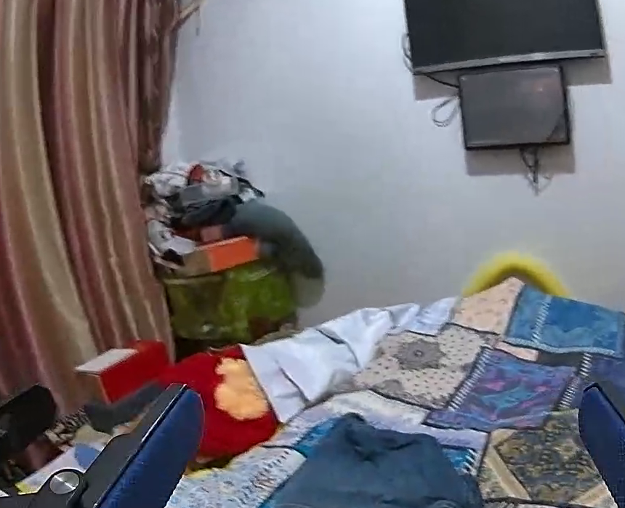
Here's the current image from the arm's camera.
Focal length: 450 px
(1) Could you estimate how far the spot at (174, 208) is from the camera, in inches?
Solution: 82.1 inches
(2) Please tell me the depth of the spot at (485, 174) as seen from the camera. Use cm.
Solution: 161.5 centimeters
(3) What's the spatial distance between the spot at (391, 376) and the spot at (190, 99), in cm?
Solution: 201.3 centimeters
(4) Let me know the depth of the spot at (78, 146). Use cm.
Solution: 177.5 centimeters
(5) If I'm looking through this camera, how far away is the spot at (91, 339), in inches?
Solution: 68.7 inches
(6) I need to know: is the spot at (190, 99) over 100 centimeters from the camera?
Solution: yes
